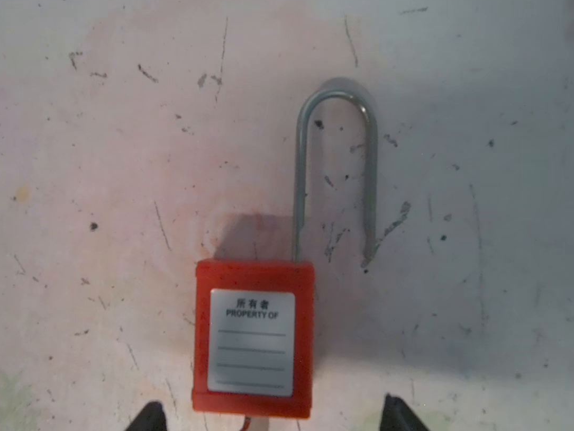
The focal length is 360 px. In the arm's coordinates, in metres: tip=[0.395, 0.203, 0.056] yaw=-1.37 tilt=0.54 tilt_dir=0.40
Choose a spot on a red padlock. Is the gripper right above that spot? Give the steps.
Red padlock: at (253, 339)
Going straight down, the gripper lands at: (272, 390)
Gap right in the picture: about -0.005 m
Gap up in the picture: about 0.014 m
Picture right, in the arm's axes = (cos(yaw), sin(yaw)) = (cos(-1.37), sin(-1.37)) = (0.199, -0.980)
Picture up, in the arm's axes = (-sin(yaw), cos(yaw)) = (0.980, 0.199)
Move = gap right * picture right + gap up * picture up = -0.005 * (0.199, -0.980) + 0.014 * (0.980, 0.199) = (0.013, 0.008) m
Target = tip + move = (0.395, 0.203) + (0.013, 0.008) = (0.408, 0.211) m
Distance to move = sqrt(0.013^2 + 0.008^2) = 0.015 m
Lined up (within 0.02 m)? 0.015 < 0.02, so yes
